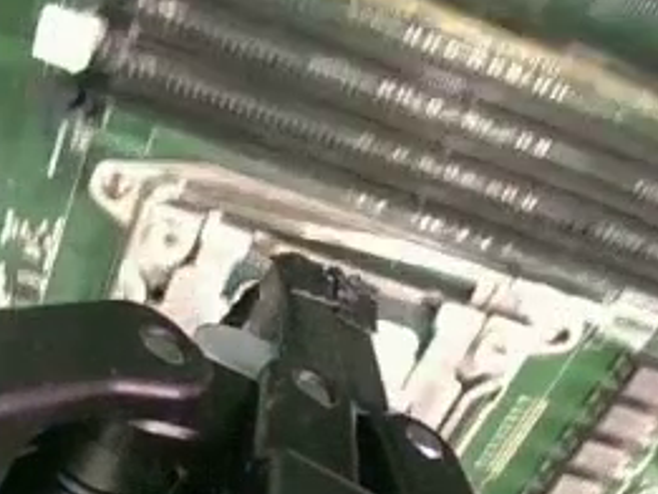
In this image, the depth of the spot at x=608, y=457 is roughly 21.8 cm.
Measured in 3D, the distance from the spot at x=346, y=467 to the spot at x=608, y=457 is 12.7 cm.
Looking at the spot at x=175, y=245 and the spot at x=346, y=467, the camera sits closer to the spot at x=346, y=467.
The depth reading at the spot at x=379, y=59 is 17.7 cm.
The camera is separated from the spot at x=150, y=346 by 10.7 cm.
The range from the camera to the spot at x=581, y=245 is 19.8 cm.
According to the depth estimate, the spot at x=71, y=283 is 19.8 cm from the camera.
